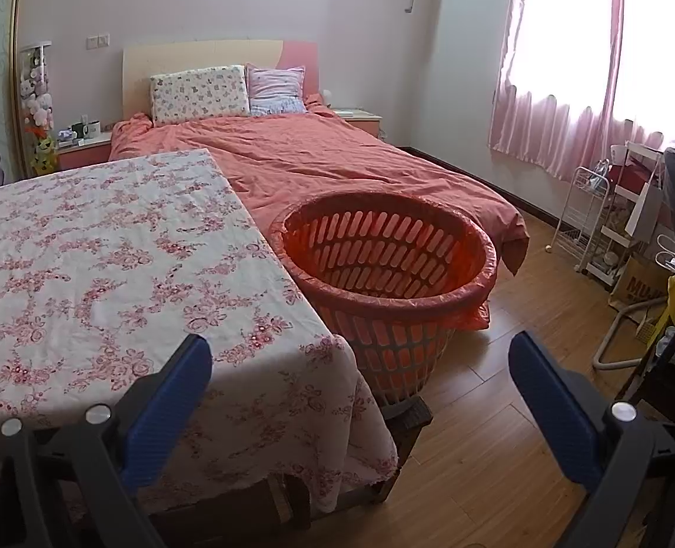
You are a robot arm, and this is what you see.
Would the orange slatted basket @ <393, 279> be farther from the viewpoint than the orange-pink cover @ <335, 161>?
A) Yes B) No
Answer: B
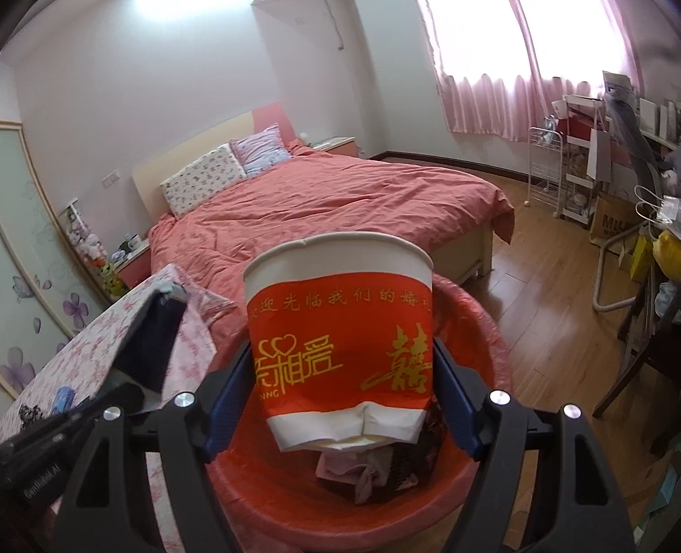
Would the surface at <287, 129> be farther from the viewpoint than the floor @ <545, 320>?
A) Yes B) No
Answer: A
